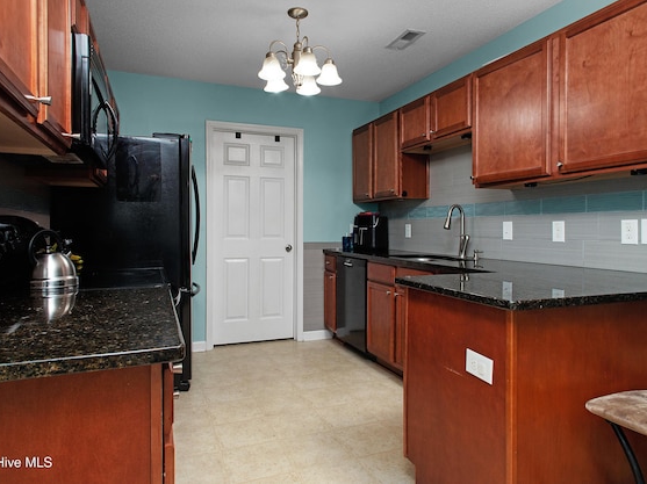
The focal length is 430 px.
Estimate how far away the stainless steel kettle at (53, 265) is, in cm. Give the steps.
Opposite edges: (50, 229), (50, 293)
Physical size ≈ 24.3 cm
Size in the image = 293 - 229 = 64 px
Depth = focal length × physical size / size in the image = 430 × 24.3 / 64 = 163.3 cm
